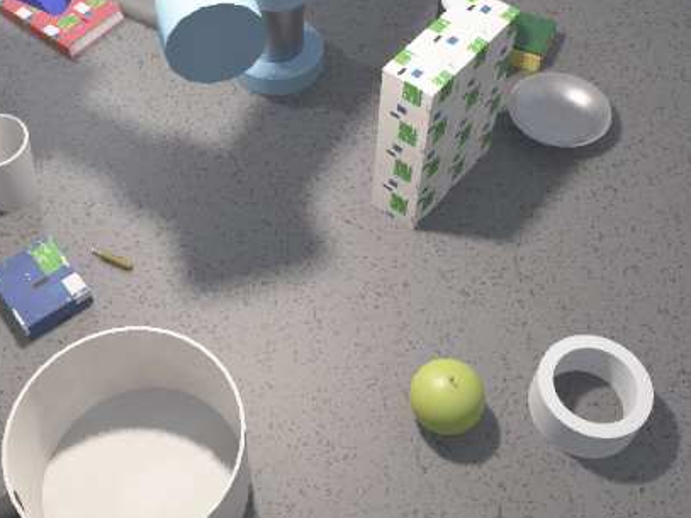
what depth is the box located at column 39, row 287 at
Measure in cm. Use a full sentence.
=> The box located at column 39, row 287 lies at roughly 91.2 centimeters from the camera.
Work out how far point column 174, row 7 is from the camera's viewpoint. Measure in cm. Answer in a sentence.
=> The distance from the camera to point column 174, row 7 comes out to 71.9 centimeters.
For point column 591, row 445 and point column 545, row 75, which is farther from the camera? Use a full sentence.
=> Seen from the camera, of point column 591, row 445 and point column 545, row 75 the further one is point column 545, row 75.
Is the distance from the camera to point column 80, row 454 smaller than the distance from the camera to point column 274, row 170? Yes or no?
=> yes
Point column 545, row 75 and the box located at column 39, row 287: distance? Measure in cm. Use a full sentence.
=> Measured in 3D, the distance from point column 545, row 75 to the box located at column 39, row 287 is 64.3 centimeters.
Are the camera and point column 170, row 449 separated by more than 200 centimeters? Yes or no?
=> no
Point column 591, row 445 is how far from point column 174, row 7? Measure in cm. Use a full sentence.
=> The segment joining point column 174, row 7 and point column 591, row 445 has a length of 53.3 centimeters.
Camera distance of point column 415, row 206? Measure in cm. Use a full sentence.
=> From the viewpoint of this photo, point column 415, row 206 is 96.5 centimeters away.
